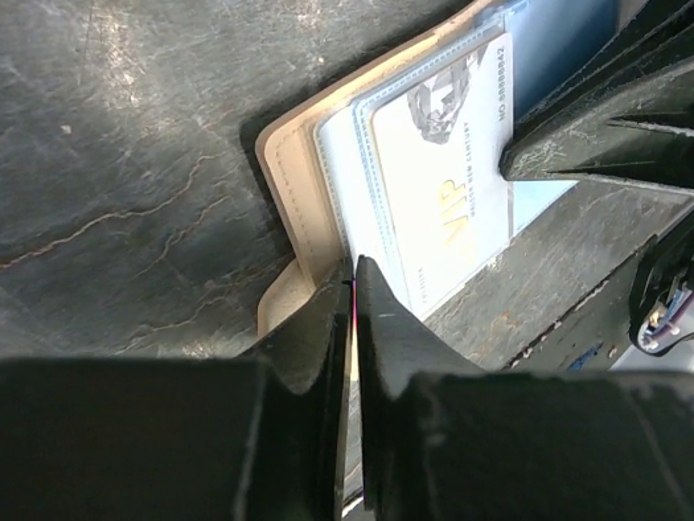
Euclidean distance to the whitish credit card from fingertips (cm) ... 4.4
